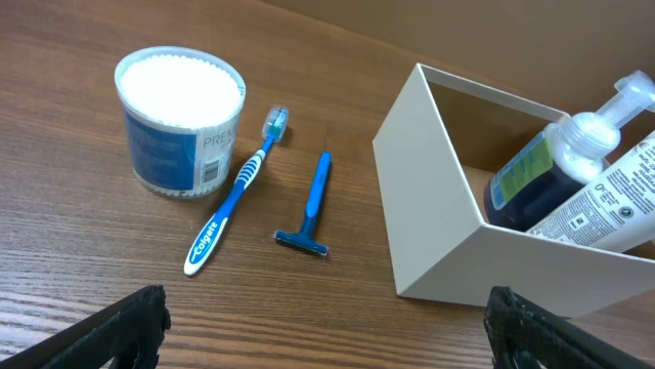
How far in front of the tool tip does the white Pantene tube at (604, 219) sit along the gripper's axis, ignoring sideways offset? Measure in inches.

5.5 in.

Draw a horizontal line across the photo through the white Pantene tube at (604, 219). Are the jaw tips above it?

No.

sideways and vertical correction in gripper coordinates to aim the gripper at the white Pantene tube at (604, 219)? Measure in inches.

Right: 8.2 in, down: 2.4 in.

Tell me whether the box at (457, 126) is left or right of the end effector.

Right.

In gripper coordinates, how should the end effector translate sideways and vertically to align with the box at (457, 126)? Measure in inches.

Right: 5.6 in, down: 1.2 in.

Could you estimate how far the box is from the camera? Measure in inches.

14.3 in.

